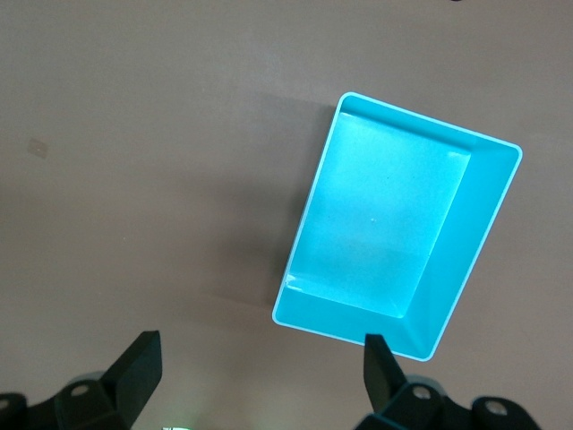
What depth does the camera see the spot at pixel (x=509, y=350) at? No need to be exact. 61 cm
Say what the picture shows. An empty bright blue rectangular container sits on a plain greyish-beige surface, with two black gripper fingers at the bottom edge of the view.
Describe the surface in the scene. It is a plain, smooth, greyish-beige surface with soft shadows on it.
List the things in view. blue rectangular container, two black gripper fingers
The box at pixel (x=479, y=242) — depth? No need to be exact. 46 cm
